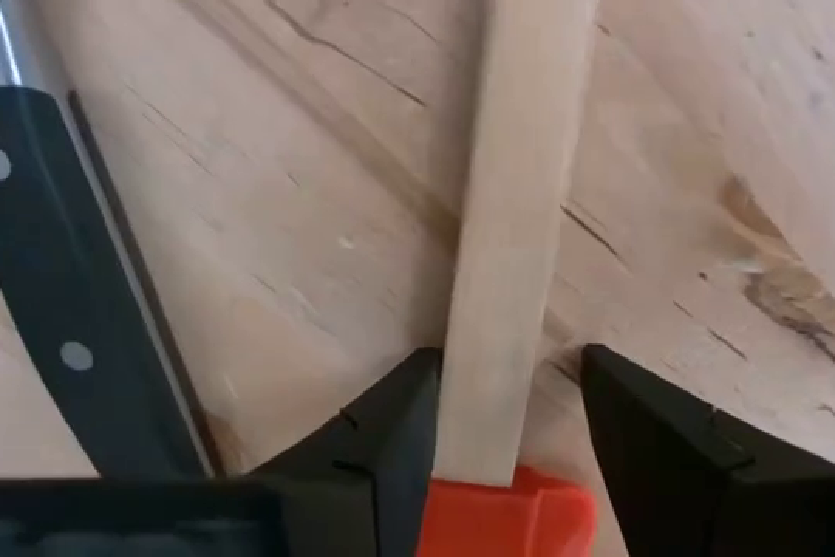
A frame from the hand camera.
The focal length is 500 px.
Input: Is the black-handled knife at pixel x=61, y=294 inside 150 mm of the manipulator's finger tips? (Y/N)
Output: Y
